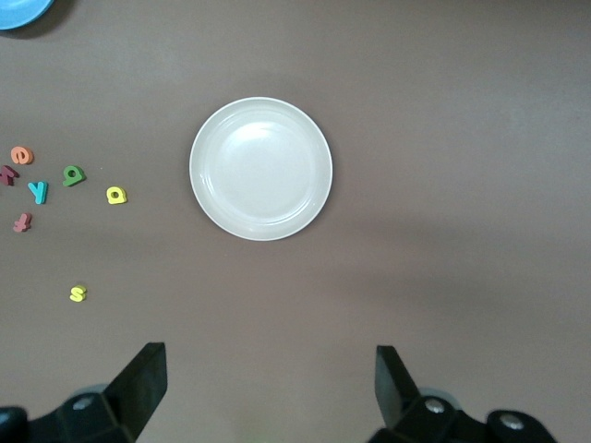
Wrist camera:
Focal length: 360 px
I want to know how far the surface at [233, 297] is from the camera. Approx. 56.9 centimeters.
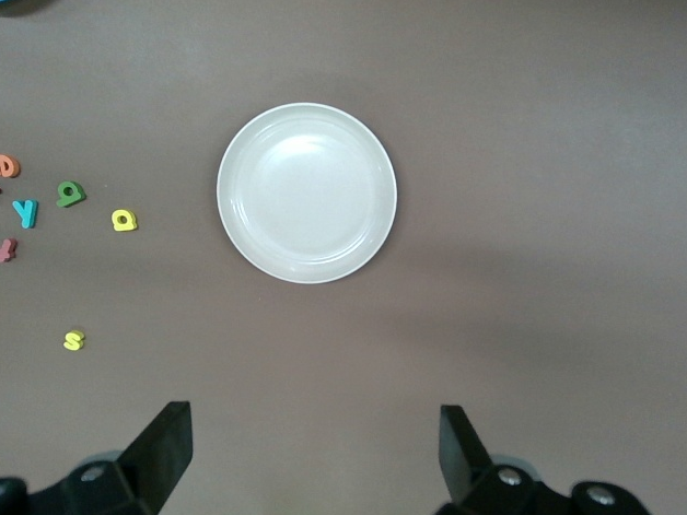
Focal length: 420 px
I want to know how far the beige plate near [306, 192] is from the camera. Approx. 48.6 centimeters.
